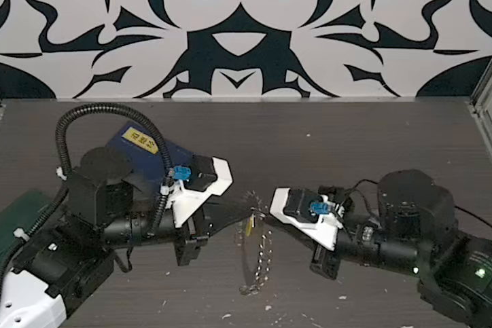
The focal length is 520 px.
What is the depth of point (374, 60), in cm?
118.8
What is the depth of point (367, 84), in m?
1.240
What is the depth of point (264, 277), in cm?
68.6
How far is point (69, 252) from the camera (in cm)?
53.4
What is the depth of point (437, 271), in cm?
52.9
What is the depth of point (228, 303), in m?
0.919
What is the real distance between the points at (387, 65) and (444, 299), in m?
0.809
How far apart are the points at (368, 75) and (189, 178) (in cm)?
80.1
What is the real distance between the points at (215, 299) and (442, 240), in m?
0.499
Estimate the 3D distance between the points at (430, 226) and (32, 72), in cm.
99.5
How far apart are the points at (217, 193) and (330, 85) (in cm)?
77.3
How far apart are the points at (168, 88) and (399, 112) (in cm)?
56.6
